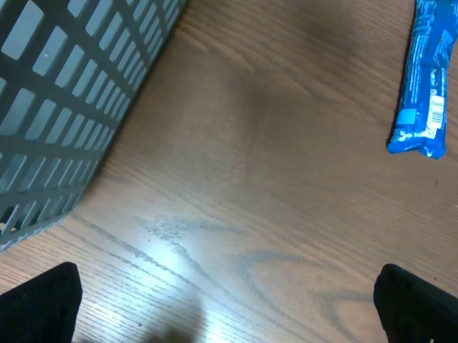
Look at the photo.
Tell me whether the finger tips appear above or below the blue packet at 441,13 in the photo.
below
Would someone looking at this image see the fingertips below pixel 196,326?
no
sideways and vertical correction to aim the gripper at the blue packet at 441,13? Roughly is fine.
25 cm right and 8 cm up
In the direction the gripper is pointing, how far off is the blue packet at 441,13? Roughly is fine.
33 cm
